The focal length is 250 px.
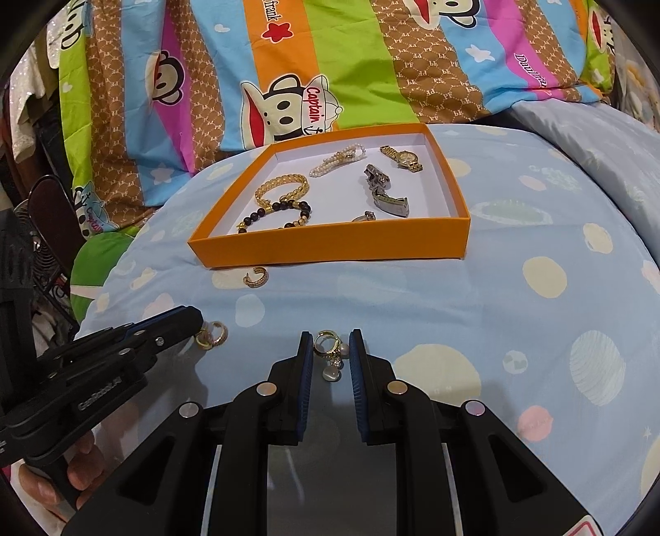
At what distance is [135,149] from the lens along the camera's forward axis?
0.418 meters

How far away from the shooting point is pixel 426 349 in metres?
0.119

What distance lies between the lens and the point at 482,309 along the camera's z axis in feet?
0.403

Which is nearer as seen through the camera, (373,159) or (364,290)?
(364,290)

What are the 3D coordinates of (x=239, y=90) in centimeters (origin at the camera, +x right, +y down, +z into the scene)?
(-19.8, -40.2, 41.4)

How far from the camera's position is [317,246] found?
0.534ft

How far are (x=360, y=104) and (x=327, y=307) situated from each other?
447 mm

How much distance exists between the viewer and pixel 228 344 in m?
0.151

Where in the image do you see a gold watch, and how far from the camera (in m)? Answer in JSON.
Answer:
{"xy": [402, 158], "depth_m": 0.239}

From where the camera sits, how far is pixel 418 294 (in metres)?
0.141

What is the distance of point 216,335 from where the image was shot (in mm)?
155

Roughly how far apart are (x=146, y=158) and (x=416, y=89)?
624mm

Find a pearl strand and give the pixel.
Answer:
[338, 161]

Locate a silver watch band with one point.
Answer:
(385,193)

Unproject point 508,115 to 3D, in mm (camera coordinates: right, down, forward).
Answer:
(320, -292, 308)

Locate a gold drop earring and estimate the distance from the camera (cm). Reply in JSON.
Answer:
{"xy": [332, 354], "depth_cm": 12.6}

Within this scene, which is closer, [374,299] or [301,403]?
[301,403]

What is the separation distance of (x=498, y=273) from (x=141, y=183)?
718 mm

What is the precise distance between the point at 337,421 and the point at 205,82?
72.0 centimetres

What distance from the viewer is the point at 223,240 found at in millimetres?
172

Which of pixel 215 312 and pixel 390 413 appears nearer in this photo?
pixel 390 413

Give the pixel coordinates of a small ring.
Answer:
[364, 216]
